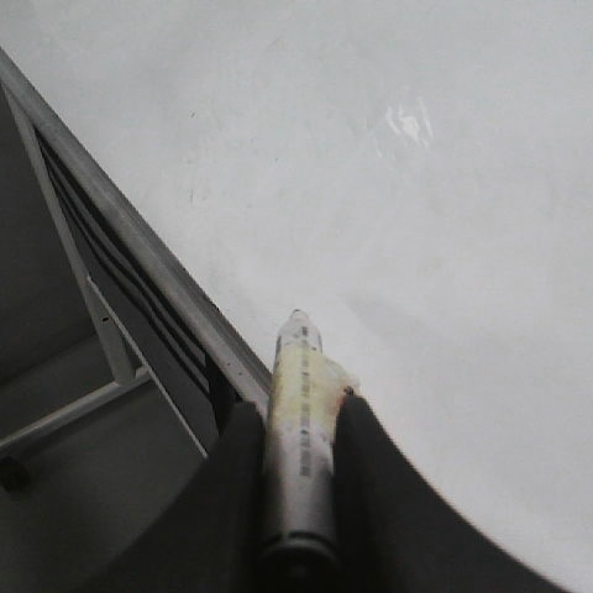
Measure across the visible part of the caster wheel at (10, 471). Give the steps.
Actual size ≈ 7.1 cm
Opposite edges: (2, 459), (21, 489)
Size in the image = sqrt((21 - 2)^2 + (489 - 459)^2) = 36 px
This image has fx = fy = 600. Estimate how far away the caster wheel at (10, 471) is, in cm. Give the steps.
Depth = focal length * actual size / size in the image = 600 * 7.1 / 36 = 118.3 cm
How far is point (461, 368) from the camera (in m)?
0.224
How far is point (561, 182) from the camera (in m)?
0.205
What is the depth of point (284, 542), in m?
0.091
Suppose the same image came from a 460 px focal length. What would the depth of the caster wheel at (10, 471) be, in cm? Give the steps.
Depth = focal length * actual size / size in the image = 460 * 7.1 / 36 = 90.7 cm
